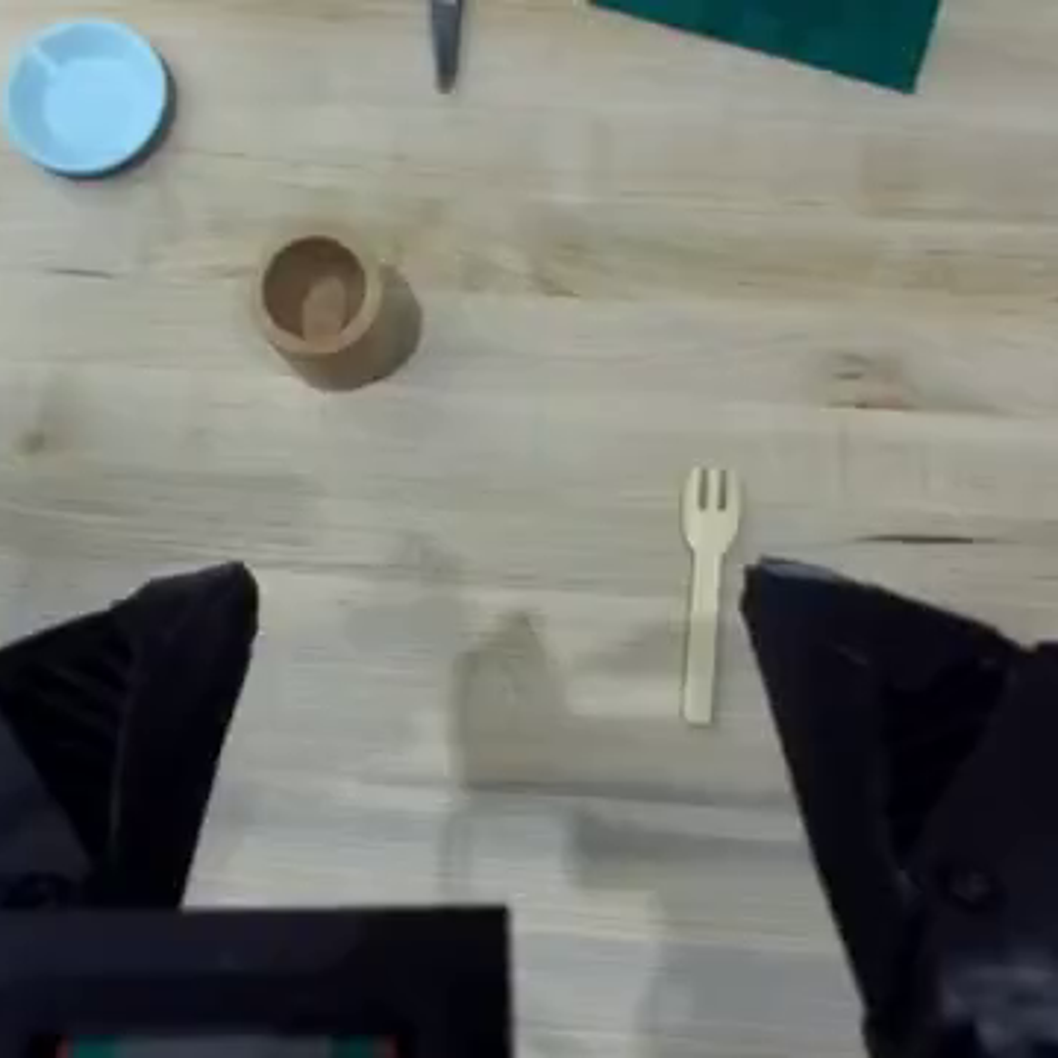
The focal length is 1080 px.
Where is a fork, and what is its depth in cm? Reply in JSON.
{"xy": [703, 589], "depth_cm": 47.4}
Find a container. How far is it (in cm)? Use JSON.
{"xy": [324, 310], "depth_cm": 47.4}
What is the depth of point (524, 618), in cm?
47.8
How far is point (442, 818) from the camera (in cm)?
46.7
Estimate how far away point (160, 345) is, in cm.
50.4
